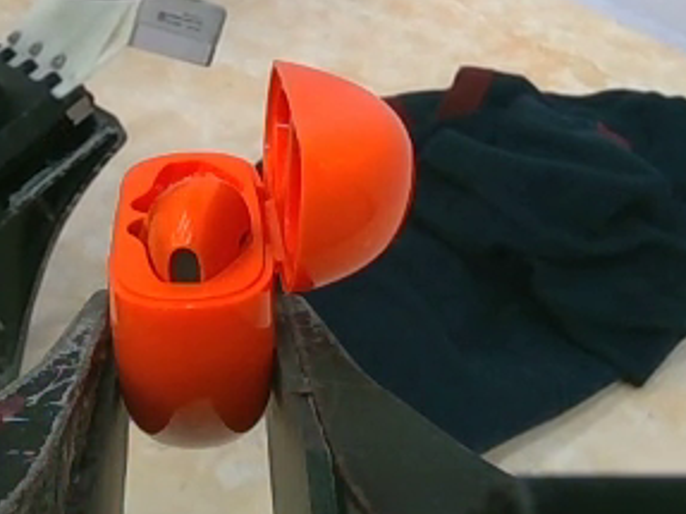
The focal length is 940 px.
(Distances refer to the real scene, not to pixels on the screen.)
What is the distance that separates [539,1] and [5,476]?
670mm

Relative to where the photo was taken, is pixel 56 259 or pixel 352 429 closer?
pixel 352 429

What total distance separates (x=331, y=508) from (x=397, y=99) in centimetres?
44.0

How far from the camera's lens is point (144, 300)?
0.107 metres

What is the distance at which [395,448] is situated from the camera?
0.293 feet

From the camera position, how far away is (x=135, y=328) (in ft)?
0.356

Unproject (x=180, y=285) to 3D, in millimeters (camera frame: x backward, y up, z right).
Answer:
(-108, -3, -19)

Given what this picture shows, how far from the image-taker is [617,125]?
46.5cm

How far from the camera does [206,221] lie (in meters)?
0.113

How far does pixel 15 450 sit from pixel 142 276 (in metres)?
0.031

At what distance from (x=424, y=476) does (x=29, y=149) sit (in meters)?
0.252

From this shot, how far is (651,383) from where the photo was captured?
1.401 ft

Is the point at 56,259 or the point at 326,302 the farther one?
the point at 56,259

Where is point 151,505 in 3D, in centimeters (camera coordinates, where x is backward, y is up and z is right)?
(-34.6, -9.1, -7.1)

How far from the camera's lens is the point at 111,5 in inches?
12.29

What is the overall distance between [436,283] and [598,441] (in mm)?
91

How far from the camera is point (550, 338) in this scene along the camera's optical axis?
1.339 feet

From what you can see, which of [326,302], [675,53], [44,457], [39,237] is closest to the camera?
[44,457]

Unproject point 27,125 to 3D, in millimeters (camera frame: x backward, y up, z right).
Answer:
(-295, 43, -103)

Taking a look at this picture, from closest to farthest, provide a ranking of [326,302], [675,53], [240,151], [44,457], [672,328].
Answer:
1. [44,457]
2. [326,302]
3. [672,328]
4. [240,151]
5. [675,53]

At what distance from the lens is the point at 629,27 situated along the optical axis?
679 millimetres

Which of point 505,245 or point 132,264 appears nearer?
point 132,264
